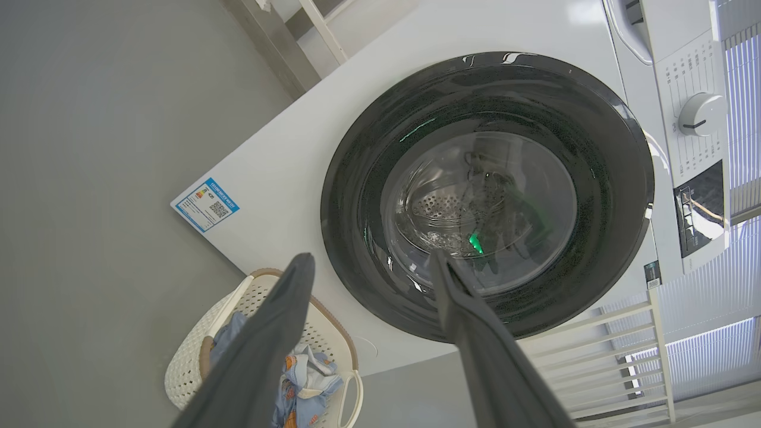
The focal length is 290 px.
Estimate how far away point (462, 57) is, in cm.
32.5
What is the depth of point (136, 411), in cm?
35.3
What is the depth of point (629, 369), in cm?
162.6
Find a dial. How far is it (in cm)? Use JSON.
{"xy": [702, 113], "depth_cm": 33.9}
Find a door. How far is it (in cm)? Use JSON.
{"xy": [357, 178], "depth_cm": 40.7}
